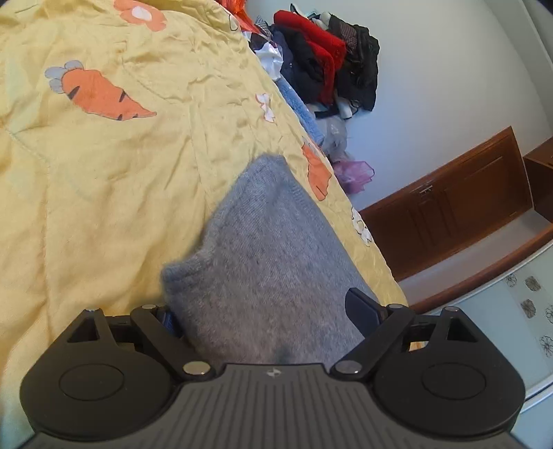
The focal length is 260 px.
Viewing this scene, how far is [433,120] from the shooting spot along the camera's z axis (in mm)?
1776

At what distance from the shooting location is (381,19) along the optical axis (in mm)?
1503

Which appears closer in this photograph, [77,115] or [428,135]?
[77,115]

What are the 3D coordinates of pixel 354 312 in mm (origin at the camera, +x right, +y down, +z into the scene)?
(42, 42, 124)

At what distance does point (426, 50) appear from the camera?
1511 millimetres

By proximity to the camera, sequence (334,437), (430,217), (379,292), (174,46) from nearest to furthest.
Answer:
(334,437) → (174,46) → (379,292) → (430,217)

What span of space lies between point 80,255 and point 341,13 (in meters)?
2.46

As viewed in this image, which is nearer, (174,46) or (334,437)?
(334,437)

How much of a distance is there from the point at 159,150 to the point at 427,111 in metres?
2.33

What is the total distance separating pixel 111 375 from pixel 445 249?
2788mm

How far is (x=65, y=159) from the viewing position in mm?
102

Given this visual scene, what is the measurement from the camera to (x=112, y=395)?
42 millimetres

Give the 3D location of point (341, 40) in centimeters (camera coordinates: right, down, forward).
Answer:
(39.9, -109.7, 116.3)

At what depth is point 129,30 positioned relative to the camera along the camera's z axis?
18.4 centimetres

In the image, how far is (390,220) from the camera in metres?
2.22

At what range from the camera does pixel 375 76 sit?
1.65 meters

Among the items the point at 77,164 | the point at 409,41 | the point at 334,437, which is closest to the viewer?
the point at 334,437

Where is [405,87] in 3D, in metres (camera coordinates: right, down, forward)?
(1.114, -1.201, 1.730)

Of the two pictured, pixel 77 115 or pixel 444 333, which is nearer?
pixel 444 333

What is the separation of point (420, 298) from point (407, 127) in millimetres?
1580

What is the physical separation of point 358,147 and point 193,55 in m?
2.06

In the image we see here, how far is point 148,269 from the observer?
0.13 m

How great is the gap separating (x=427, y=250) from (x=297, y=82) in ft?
6.53
